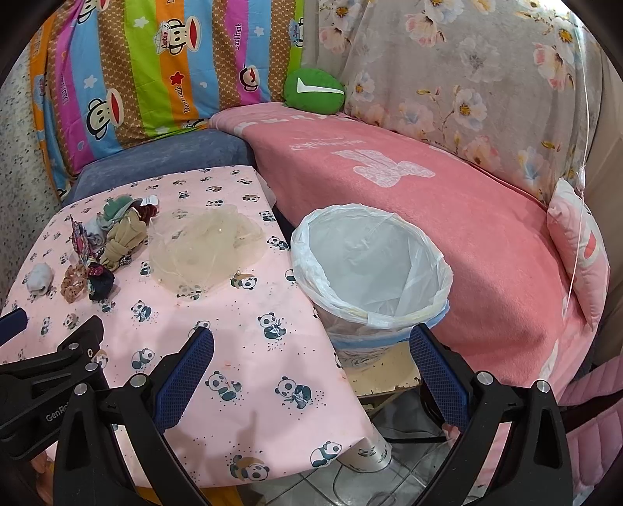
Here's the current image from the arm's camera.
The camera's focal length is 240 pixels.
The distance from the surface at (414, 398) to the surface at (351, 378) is 642 millimetres.
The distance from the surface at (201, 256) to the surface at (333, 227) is 240 millimetres.
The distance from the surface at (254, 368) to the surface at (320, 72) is 1484 millimetres.
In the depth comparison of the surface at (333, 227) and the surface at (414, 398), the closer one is the surface at (333, 227).
